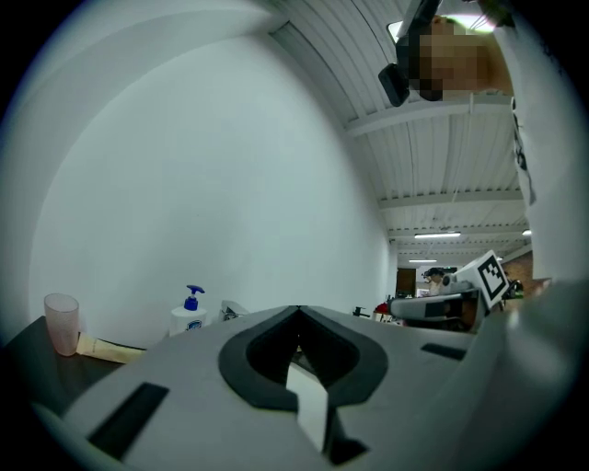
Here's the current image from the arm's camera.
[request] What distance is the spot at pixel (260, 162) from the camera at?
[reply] Around 502 millimeters.
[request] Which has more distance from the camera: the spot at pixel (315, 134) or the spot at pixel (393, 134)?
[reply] The spot at pixel (393, 134) sits farther back.
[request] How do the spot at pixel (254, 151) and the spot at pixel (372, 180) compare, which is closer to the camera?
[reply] The spot at pixel (254, 151) is closer to the camera.
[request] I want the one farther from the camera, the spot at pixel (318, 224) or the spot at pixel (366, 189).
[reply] The spot at pixel (366, 189), I'd say.
